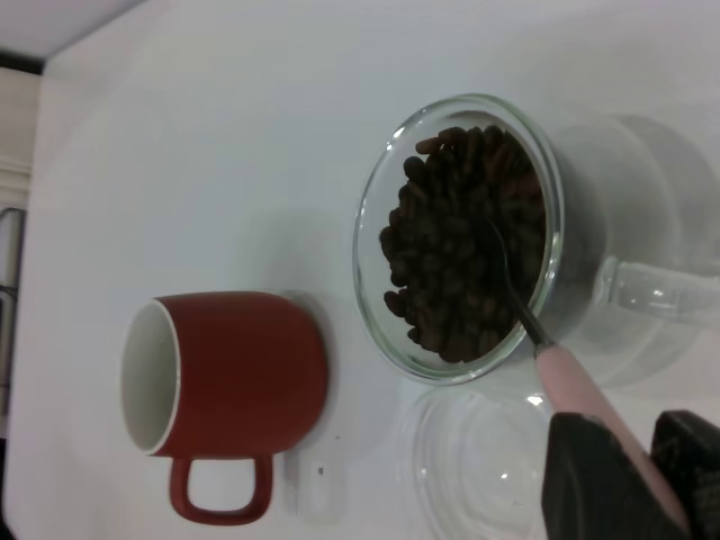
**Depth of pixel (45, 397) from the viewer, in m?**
around 0.789 m

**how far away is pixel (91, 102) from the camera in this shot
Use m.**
around 0.730 m

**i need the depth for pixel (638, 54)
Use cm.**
around 25.2 cm

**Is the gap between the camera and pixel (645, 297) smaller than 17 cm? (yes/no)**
no

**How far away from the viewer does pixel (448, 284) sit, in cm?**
around 22.5 cm

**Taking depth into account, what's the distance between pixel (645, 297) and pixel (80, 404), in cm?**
around 60.0 cm

